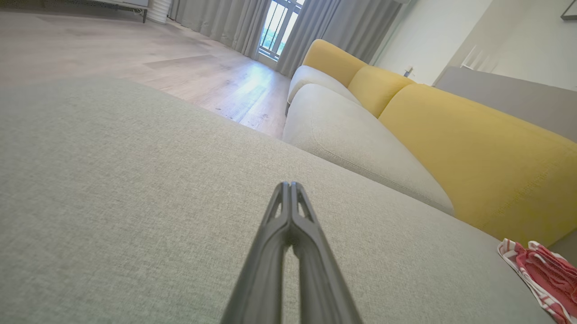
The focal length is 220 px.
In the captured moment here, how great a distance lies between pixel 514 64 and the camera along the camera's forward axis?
4.510 ft

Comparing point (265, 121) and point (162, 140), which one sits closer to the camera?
point (162, 140)

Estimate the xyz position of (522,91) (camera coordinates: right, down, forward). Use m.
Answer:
(1.130, -0.389, 1.006)

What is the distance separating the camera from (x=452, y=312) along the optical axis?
0.224m

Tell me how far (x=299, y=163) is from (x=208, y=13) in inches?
145.43

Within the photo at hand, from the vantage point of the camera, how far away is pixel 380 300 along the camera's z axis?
19.8 centimetres

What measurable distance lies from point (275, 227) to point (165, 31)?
299.8 centimetres

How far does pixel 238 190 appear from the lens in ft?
0.769

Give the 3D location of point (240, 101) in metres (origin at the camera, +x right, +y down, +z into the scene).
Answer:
(-0.347, -0.510, 1.605)

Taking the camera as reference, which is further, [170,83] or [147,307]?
[170,83]

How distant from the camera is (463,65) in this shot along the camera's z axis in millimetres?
1514

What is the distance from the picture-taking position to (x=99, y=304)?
0.118 m

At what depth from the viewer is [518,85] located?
3.391 feet

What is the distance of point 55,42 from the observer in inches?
42.96

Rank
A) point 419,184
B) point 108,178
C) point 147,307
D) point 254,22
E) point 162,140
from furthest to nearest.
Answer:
1. point 254,22
2. point 419,184
3. point 162,140
4. point 108,178
5. point 147,307

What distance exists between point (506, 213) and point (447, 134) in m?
0.412

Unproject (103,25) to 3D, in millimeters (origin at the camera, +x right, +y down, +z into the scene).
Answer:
(-1433, -1139, 1635)

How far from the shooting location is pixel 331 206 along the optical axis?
282 mm

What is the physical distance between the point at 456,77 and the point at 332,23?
87.95 inches

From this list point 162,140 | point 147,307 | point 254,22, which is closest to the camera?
point 147,307

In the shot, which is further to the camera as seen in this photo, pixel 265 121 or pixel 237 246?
pixel 265 121

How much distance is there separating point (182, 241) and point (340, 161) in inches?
19.67

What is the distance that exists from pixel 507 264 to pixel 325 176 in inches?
15.51
